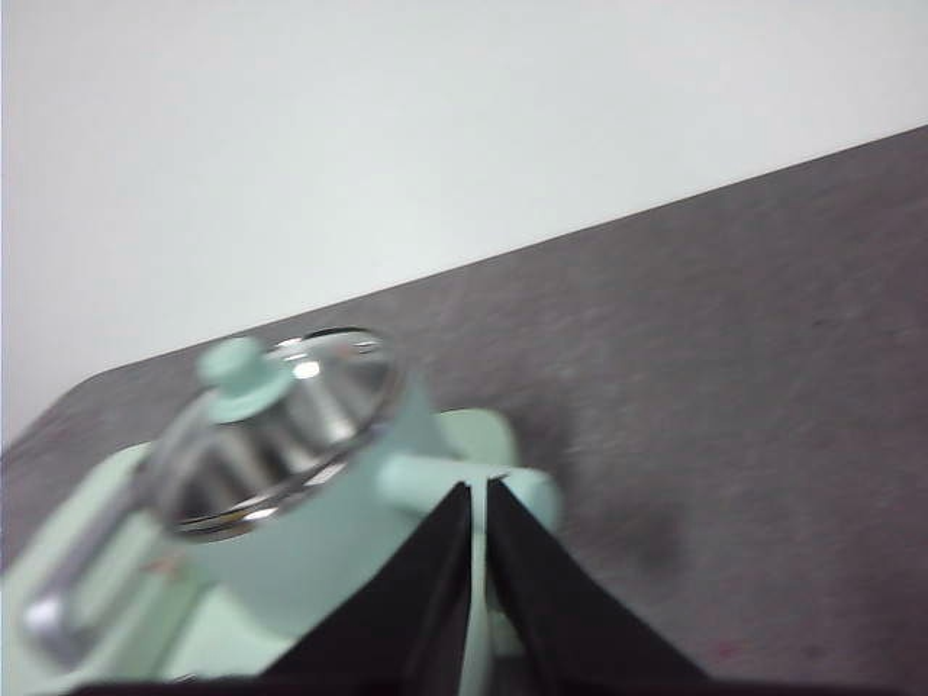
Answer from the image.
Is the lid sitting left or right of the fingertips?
left

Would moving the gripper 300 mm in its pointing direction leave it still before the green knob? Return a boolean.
false

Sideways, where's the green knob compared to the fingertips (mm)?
114 mm left

